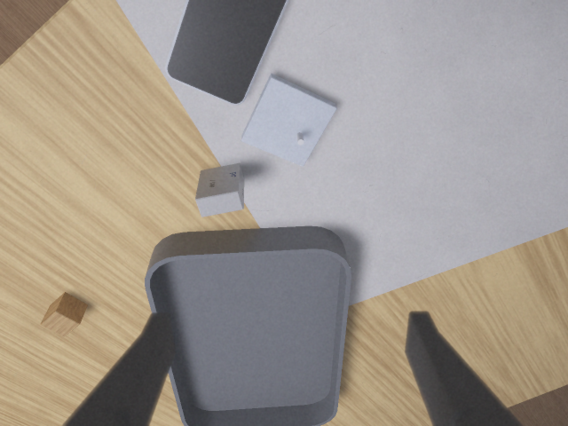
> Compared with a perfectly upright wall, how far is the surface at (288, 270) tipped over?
90°.
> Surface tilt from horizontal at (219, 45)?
0°.
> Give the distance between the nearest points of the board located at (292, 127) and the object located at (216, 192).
2.6 centimeters.
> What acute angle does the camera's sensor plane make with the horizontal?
35°.
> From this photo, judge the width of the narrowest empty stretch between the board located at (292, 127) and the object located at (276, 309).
7.8 centimeters.
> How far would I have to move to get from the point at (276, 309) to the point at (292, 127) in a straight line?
23.9 centimeters.
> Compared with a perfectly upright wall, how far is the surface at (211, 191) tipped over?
0°.
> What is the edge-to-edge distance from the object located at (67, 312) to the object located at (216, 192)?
21.7 centimeters.
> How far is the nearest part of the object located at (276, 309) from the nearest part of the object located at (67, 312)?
8.5 centimeters.
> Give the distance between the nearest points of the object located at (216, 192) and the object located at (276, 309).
5.4 centimeters.
